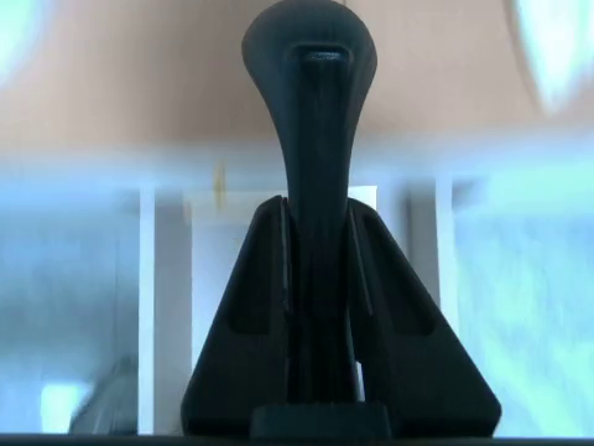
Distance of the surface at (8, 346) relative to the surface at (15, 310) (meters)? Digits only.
0.090
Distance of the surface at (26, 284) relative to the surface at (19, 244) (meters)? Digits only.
0.103
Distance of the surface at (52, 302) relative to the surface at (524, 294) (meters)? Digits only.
1.113
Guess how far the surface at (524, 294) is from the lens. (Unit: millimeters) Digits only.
895
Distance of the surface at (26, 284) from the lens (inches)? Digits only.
39.5
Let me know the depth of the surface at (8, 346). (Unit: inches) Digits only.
39.0
